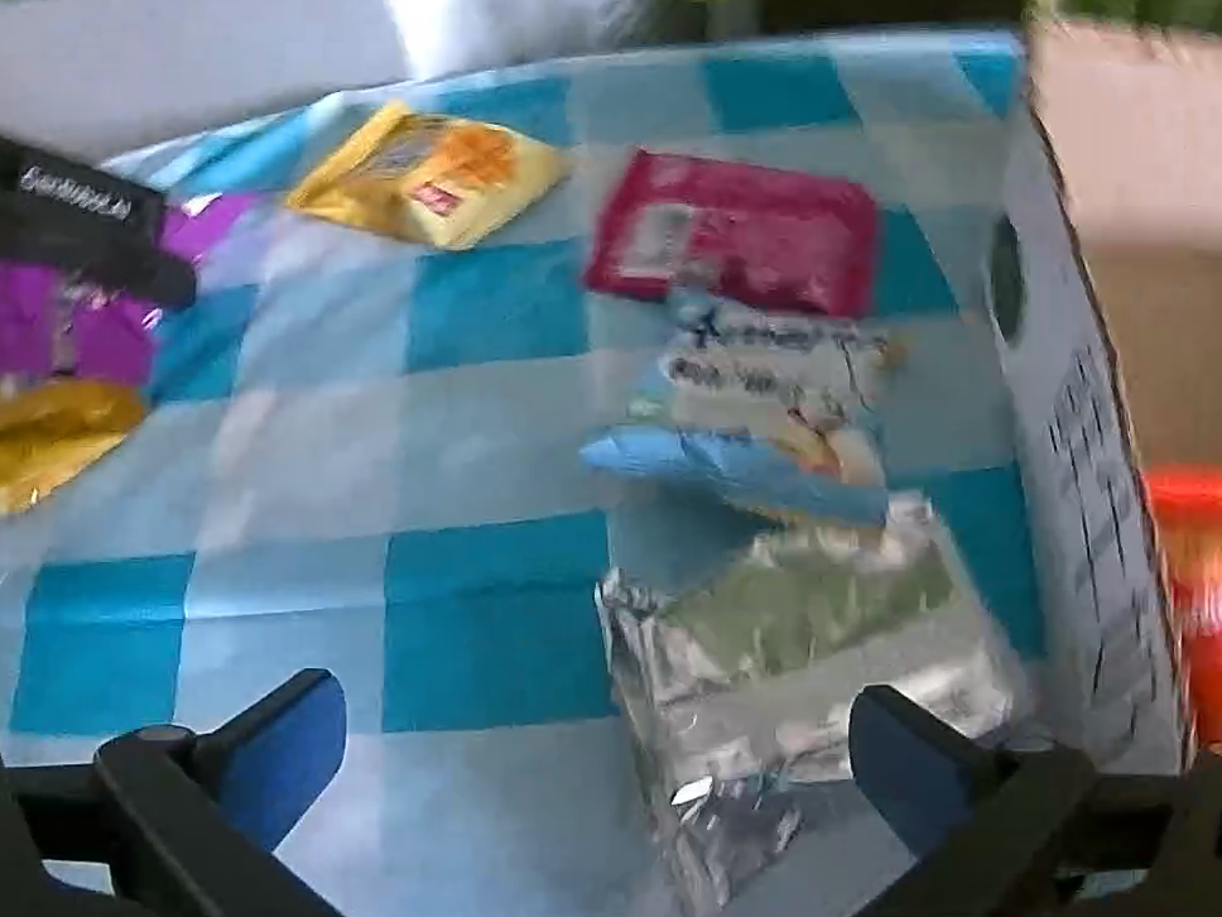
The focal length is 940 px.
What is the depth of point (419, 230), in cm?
30.2
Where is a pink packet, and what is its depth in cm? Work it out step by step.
Location: (784, 240)
Edges: (599, 217), (874, 258)
Apparent size = sqrt((874 - 599)**2 + (258 - 217)**2) = 278 px
True size ~ 9.0 cm
Distance = focal length * true size / apparent size = 940 * 9.0 / 278 = 30.4 cm
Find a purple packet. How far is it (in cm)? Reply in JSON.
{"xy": [27, 321], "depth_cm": 26.0}
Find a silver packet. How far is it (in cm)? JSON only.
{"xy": [735, 680], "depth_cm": 17.9}
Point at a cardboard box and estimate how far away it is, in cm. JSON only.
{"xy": [1155, 286], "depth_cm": 24.9}
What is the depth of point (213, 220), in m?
0.34
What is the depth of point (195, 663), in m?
0.22
